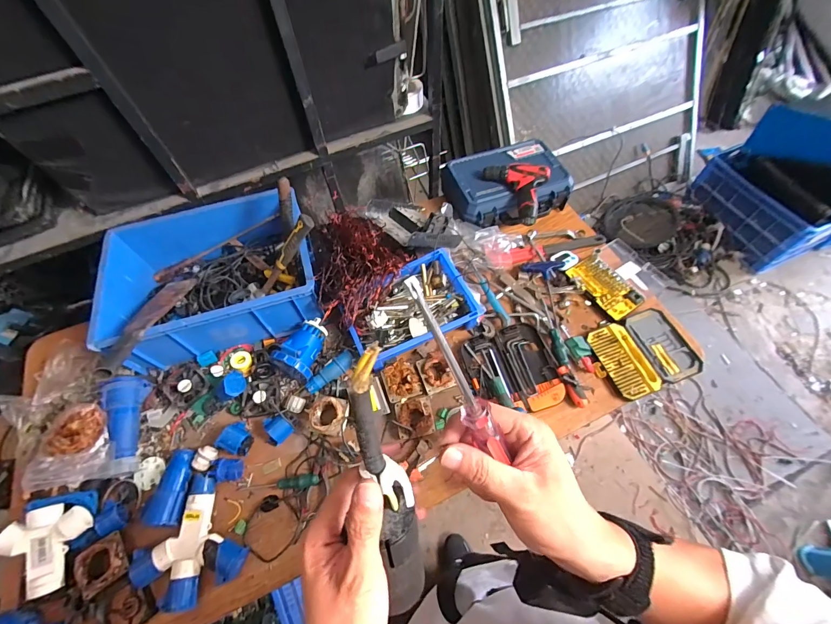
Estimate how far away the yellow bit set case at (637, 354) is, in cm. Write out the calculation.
Edges: (604, 371), (682, 336)
Physical span ≈ 21.2 cm
Span in the image = √((682 − 604)² + (371 − 336)²) = 85 px
Focal length ≈ 360 px
Depth = focal length × physical span / span in the image = 360 × 21.2 / 85 = 89.8 cm
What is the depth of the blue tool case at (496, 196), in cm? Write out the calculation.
Edges: (448, 203), (567, 170)
Physical span ≈ 38.2 cm
Span in the image = √((567 − 448)² + (203 − 170)²) = 123 px
Depth = focal length × physical span / span in the image = 360 × 38.2 / 123 = 111.8 cm
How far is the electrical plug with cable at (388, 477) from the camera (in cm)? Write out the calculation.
Edges: (364, 353), (412, 608)
Physical span ≈ 17.2 cm
Span in the image = √((412 − 364)² + (608 − 353)²) = 259 px
Depth = focal length × physical span / span in the image = 360 × 17.2 / 259 = 23.9 cm
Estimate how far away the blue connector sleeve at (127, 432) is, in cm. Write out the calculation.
Edges: (129, 375), (112, 476)
Physical span ≈ 22.2 cm
Span in the image = √((129 − 112)² + (476 − 375)²) = 102 px
Depth = focal length × physical span / span in the image = 360 × 22.2 / 102 = 78.4 cm
